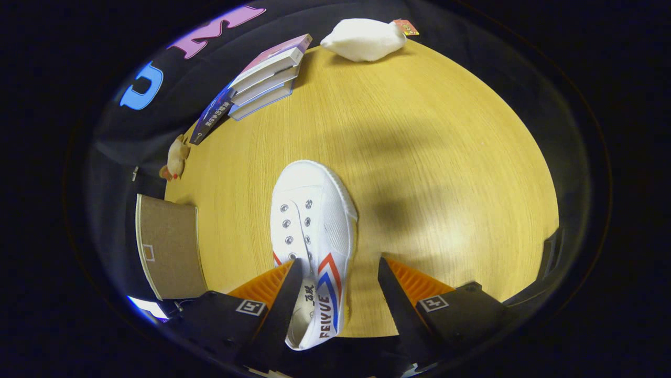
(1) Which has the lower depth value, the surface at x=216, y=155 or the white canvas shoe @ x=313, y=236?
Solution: The white canvas shoe @ x=313, y=236.
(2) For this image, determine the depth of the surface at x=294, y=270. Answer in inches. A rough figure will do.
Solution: 5 in.
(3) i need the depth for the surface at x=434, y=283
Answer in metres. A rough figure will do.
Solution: 0.09 m.
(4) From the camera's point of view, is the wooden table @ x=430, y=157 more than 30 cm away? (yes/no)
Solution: No.
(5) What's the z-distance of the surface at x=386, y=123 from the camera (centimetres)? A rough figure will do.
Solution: 20 cm.
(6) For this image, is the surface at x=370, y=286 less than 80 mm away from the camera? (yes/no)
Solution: No.
